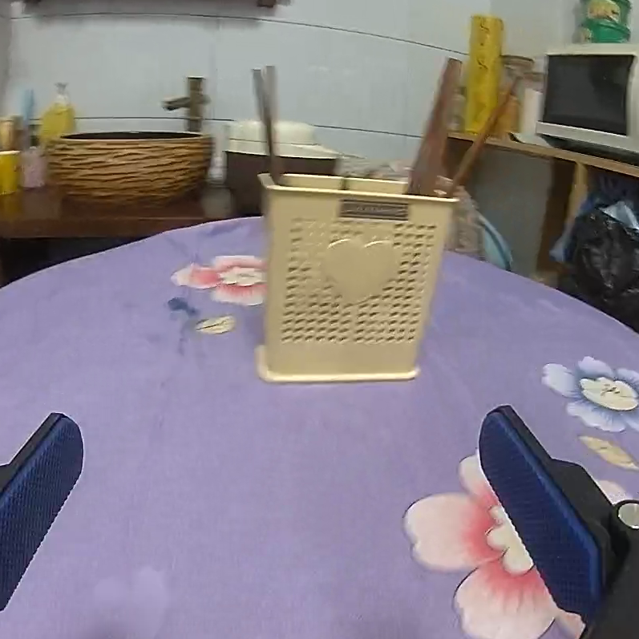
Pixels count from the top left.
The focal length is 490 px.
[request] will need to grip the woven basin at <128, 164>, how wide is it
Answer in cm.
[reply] Around 14.6cm, I'd say.
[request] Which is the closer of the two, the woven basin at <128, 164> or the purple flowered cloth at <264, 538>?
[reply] The purple flowered cloth is nearer the lens.
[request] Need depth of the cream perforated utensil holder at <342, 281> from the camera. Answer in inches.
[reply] It's about 14.1in away.
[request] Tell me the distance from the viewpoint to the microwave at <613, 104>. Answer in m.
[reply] The microwave at <613, 104> sits about 0.848m away.
